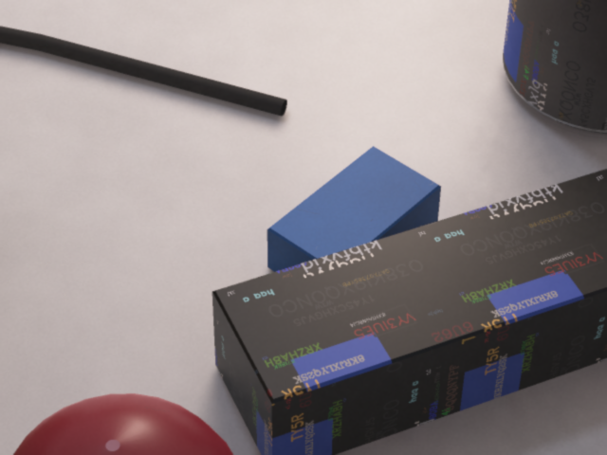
* **3D distance between point (280, 404) and the block seen at (354, 210):** 0.093 meters.
* **point (549, 166) camera depth:** 0.556 meters.
* **straight-line distance point (549, 166) to point (408, 453):** 0.134 meters.
* **depth at the block seen at (354, 210):** 0.514 meters.
